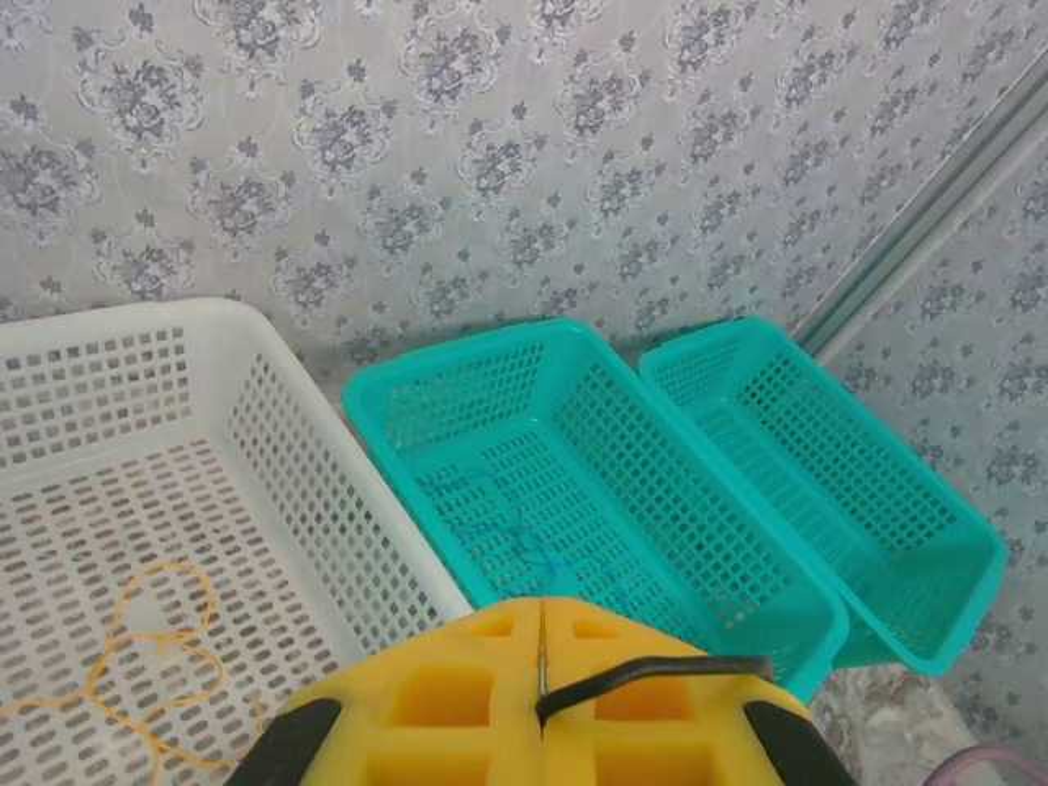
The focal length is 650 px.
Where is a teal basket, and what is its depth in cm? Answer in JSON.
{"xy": [911, 557], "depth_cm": 67.8}
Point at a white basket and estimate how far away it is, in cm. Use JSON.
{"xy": [169, 433], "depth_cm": 47.6}
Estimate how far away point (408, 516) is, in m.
0.40
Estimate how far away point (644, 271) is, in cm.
63.1
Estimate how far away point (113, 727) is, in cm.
35.1
